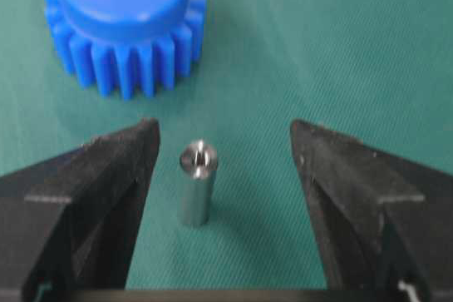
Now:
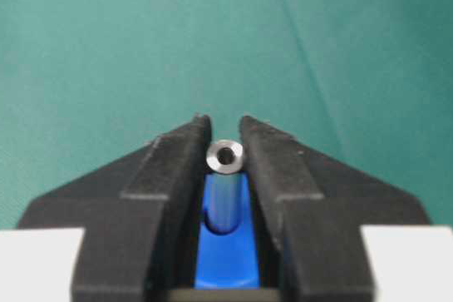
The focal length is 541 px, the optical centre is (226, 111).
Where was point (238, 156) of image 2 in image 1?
moved
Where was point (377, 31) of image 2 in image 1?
out of view
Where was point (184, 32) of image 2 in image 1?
out of view
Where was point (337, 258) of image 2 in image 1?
on the gripper
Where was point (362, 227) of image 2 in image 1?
on the gripper
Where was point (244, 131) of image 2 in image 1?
on the gripper
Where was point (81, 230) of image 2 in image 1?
on the gripper
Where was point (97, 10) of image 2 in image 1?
out of view
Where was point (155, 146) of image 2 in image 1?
on the gripper
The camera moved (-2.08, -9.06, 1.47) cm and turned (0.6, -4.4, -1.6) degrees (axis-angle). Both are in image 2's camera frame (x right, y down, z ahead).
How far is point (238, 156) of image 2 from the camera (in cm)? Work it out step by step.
Match in image 1: it moved, so can't triangulate
Depth ≈ 13.5 cm
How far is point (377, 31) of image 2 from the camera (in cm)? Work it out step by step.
Match in image 1: out of view, so can't triangulate
Depth ≈ 29.6 cm
